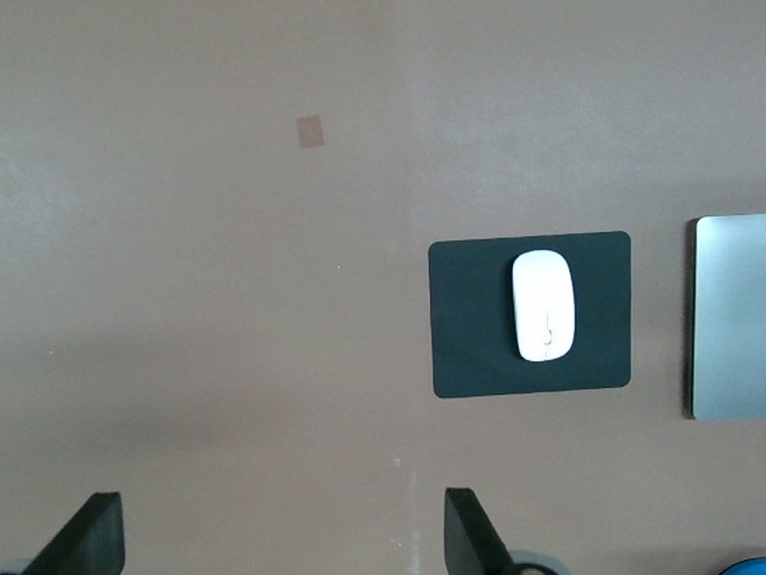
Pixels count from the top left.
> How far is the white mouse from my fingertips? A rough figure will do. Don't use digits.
seventeen inches
